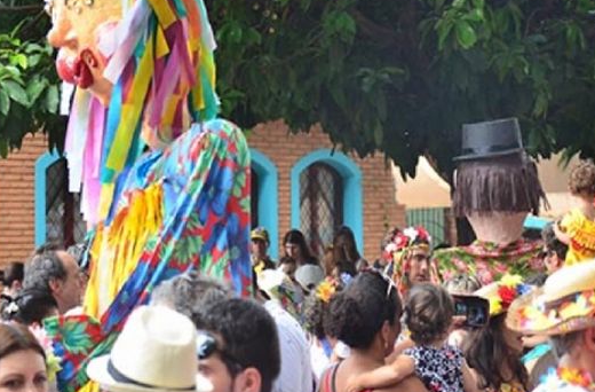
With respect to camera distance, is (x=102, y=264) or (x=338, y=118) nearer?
(x=102, y=264)

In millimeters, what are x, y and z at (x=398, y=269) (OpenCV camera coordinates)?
(663, 483, 10964)

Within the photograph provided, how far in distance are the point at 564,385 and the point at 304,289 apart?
28.4ft

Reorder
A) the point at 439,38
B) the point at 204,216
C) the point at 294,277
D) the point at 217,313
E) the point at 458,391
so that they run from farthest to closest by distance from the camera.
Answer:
1. the point at 294,277
2. the point at 439,38
3. the point at 458,391
4. the point at 204,216
5. the point at 217,313

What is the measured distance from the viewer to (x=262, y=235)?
14.3 meters

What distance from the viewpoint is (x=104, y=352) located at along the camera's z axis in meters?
5.29

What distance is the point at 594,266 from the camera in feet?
15.8

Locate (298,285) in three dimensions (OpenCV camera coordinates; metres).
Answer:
(0.00, 0.67, 12.51)

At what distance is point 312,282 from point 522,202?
469 cm

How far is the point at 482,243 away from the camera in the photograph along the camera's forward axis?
9.02 metres

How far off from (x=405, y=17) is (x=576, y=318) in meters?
6.88

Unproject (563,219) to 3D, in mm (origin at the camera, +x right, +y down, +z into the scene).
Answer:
(1244, 110, 7821)

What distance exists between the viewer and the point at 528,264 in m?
8.95

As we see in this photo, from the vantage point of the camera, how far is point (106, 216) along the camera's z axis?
569cm

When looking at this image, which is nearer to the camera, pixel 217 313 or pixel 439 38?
pixel 217 313

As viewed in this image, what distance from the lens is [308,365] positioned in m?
5.47

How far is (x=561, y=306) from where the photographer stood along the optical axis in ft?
15.7

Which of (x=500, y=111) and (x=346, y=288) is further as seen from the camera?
(x=500, y=111)

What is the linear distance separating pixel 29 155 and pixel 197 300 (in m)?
13.7

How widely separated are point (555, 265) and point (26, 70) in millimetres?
3591

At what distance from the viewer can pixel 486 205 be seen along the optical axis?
30.0ft

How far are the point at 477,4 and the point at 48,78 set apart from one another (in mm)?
2700

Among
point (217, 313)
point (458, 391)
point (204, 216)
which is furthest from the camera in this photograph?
point (458, 391)
